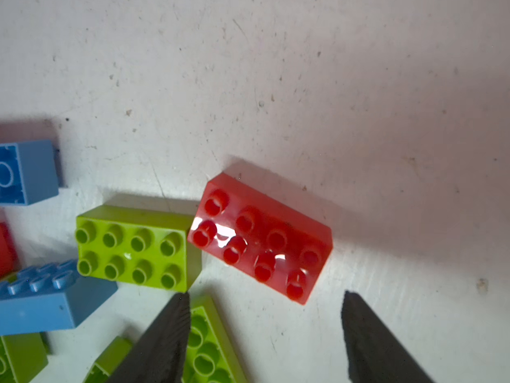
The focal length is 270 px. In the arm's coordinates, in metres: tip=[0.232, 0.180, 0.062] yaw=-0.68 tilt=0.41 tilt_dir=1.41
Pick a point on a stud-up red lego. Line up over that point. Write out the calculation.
Stud-up red lego: pixel (261, 237)
Spot straight below the gripper: (274, 261)
Error right in the picture ≈ -0.005 m
Error up in the picture ≈ 0.010 m
Picture right, in the arm's axes = (cos(yaw), sin(yaw)) = (cos(-0.68), sin(-0.68)) = (0.778, -0.629)
Picture up, in the arm's axes = (-sin(yaw), cos(yaw)) = (0.629, 0.778)
Move = error right · picture right + error up · picture up = -0.005 · (0.778, -0.629) + 0.010 · (0.629, 0.778) = (0.002, 0.011) m
Target = tip + move = (0.232, 0.180) + (0.002, 0.011) = (0.234, 0.191) m
Length of the move = √(0.002² + 0.011²) = 0.011 m
Lined up to begin with (within 0.02 m)? 0.011 < 0.02, so yes
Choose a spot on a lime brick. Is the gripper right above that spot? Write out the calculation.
Lime brick: pixel (136, 246)
Spot straight below the gripper: (274, 261)
Error right in the picture ≈ -0.070 m
Error up in the picture ≈ 0.002 m
Picture right, in the arm's axes = (cos(yaw), sin(yaw)) = (cos(-0.68), sin(-0.68)) = (0.778, -0.629)
Picture up, in the arm's axes = (-sin(yaw), cos(yaw)) = (0.629, 0.778)
Move = error right · picture right + error up · picture up = -0.070 · (0.778, -0.629) + 0.002 · (0.629, 0.778) = (-0.053, 0.046) m
Target = tip + move = (0.232, 0.180) + (-0.053, 0.046) = (0.179, 0.226) m
Length of the move = √((-0.053)² + 0.046²) = 0.070 m
Lined up (within 0.02 m)? 0.070 ≥ 0.02, so no
